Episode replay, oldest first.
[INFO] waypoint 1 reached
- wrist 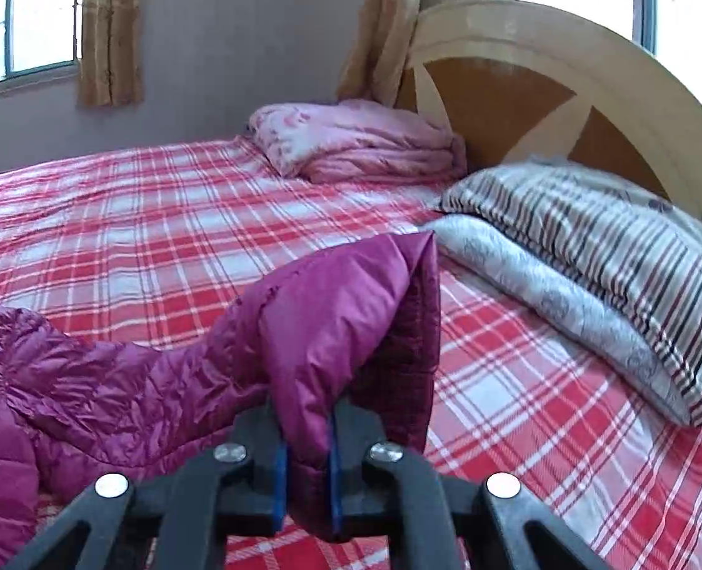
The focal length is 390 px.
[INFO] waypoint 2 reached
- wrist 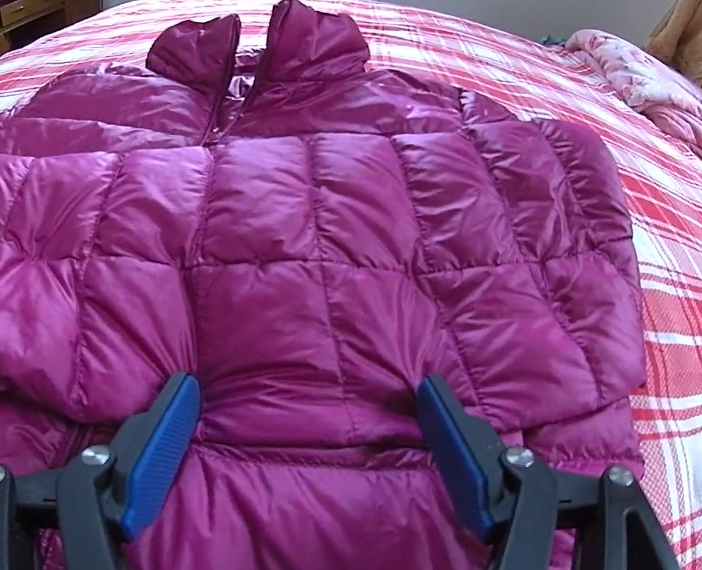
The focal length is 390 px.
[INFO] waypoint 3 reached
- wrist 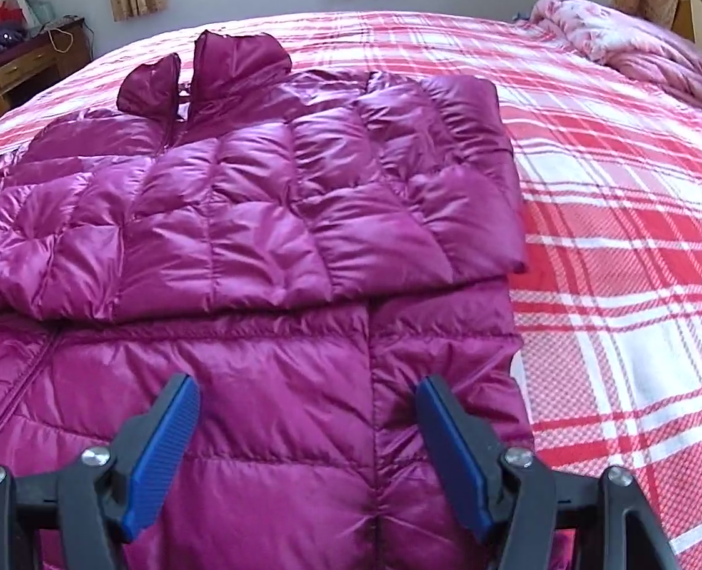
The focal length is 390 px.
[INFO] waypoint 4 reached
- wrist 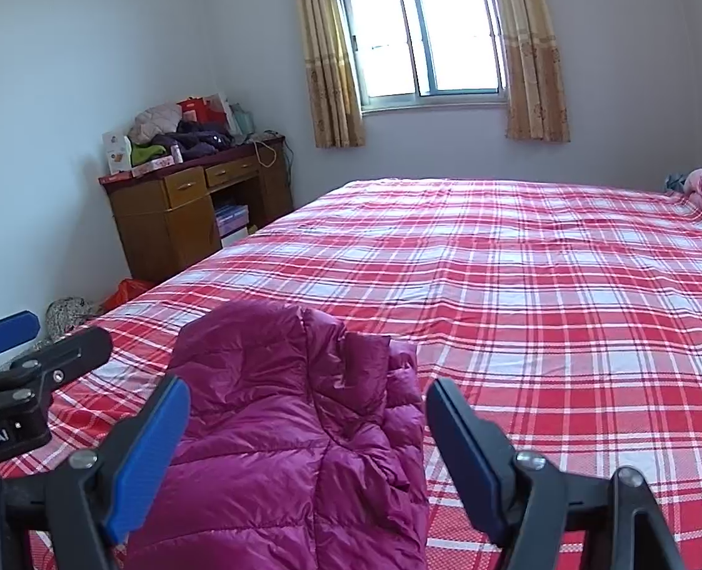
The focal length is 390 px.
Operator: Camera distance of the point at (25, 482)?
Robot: Approx. 0.058 m
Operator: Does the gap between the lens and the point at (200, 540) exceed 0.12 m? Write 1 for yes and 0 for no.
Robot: 1
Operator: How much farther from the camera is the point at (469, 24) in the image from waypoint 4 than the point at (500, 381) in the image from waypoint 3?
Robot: 1.706 m
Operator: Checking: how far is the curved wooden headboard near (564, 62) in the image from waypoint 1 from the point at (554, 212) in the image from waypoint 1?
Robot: Approx. 0.449 m
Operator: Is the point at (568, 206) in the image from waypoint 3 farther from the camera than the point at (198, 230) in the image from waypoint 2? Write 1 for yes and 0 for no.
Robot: 1
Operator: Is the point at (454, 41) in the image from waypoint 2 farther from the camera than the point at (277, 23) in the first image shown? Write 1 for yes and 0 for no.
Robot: 0
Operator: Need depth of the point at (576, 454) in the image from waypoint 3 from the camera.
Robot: Approx. 0.108 m
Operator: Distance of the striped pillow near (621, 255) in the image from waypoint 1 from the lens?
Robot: Approx. 0.433 m
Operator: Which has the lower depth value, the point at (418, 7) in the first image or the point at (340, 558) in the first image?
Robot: The point at (340, 558) in the first image
